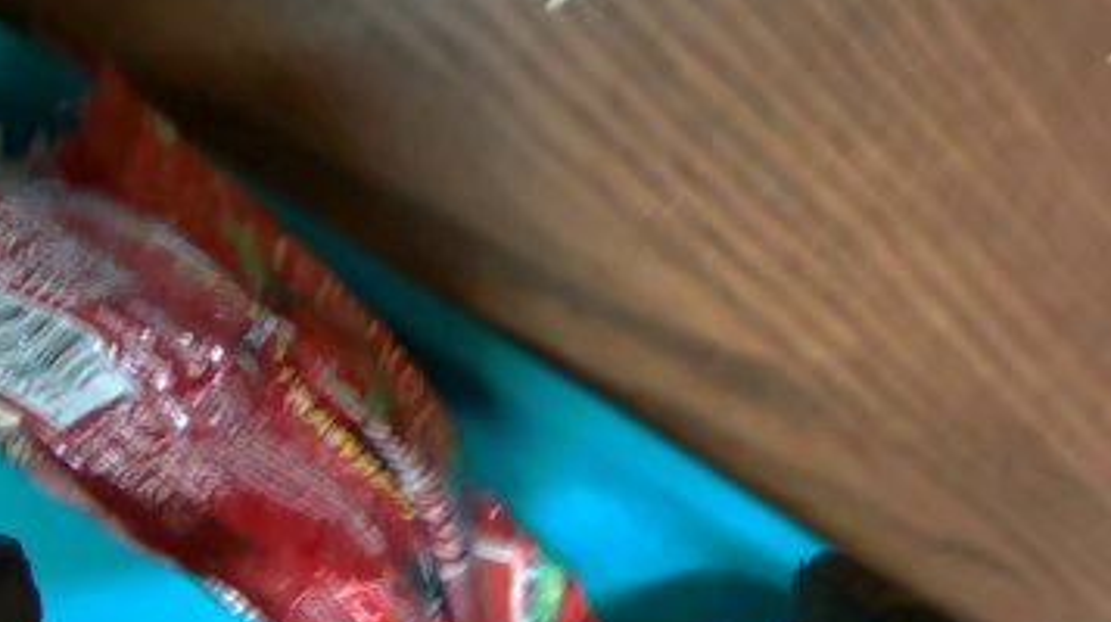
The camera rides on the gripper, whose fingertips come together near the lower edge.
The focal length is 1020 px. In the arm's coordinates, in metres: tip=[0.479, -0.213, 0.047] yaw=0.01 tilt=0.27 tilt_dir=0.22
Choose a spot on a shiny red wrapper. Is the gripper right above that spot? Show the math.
Shiny red wrapper: pixel (197, 449)
Where the gripper would land: (356, 452)
Error right in the picture ~ -0.017 m
Error up in the picture ~ 0.003 m
Picture right, in the arm's axes = (cos(yaw), sin(yaw)) = (cos(0.01), sin(0.01)) = (1.000, 0.010)
Picture up, in the arm's axes = (-sin(yaw), cos(yaw)) = (-0.010, 1.000)
Move = error right * picture right + error up * picture up = -0.017 * (1.000, 0.010) + 0.003 * (-0.010, 1.000) = (-0.017, 0.003) m
New position = tip + move = (0.479, -0.213) + (-0.017, 0.003) = (0.462, -0.210) m
Distance to move = sqrt((-0.017)**2 + 0.003**2) = 0.017 m
Lined up (within 0.02 m)? 0.017 < 0.02, so yes
